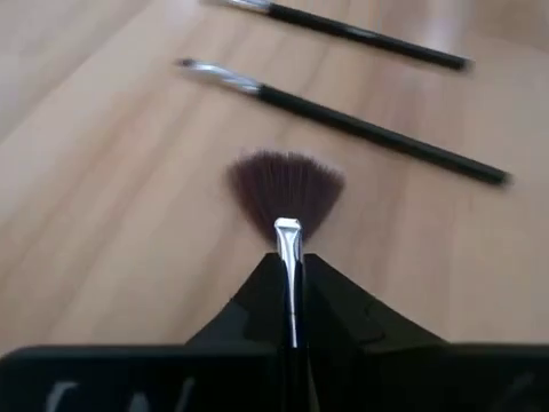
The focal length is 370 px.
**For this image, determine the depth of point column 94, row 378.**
3.4 cm

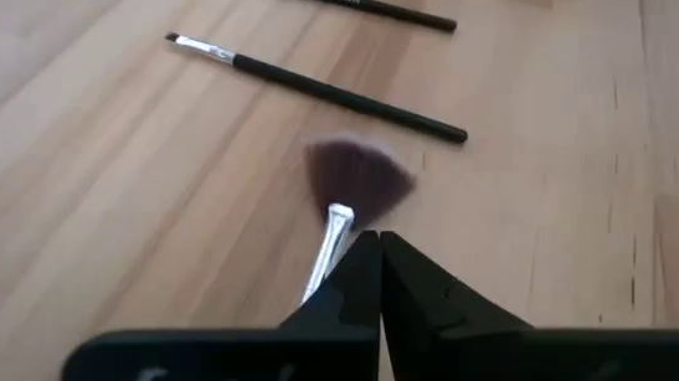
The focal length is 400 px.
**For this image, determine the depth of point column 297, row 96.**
16.8 cm

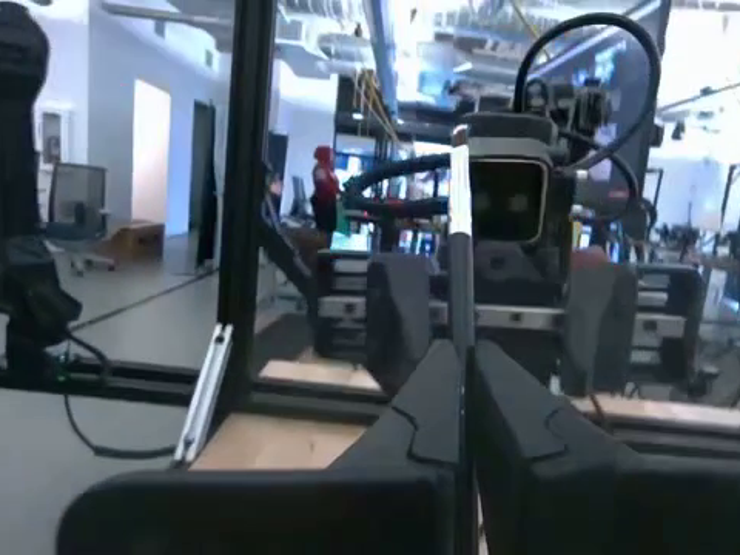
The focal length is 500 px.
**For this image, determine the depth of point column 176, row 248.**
513.4 cm

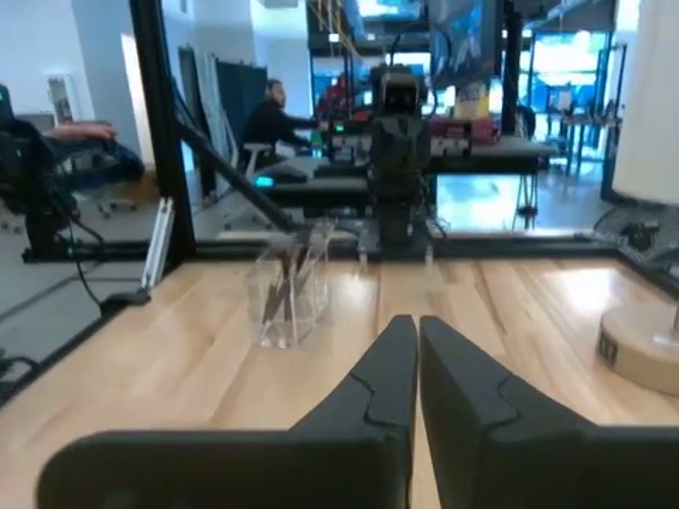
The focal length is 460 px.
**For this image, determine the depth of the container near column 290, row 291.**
50.5 cm

